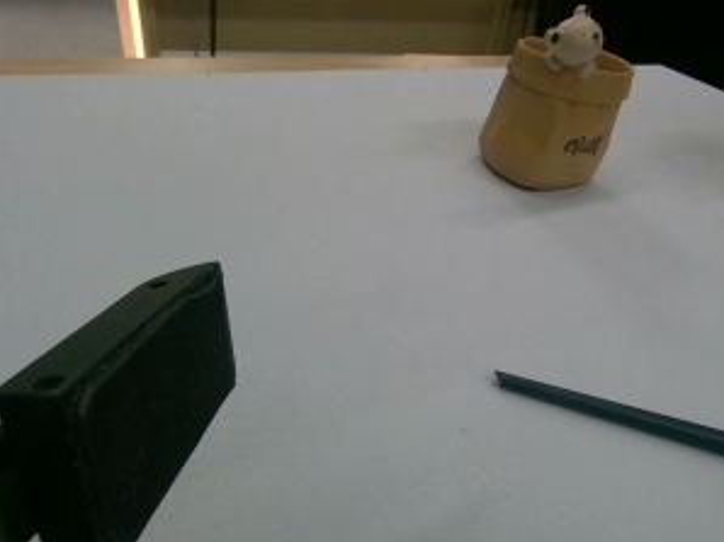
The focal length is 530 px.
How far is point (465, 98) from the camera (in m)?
0.458
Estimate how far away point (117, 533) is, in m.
0.061
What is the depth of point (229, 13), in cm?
138.3
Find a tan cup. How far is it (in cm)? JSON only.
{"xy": [545, 132], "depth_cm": 31.2}
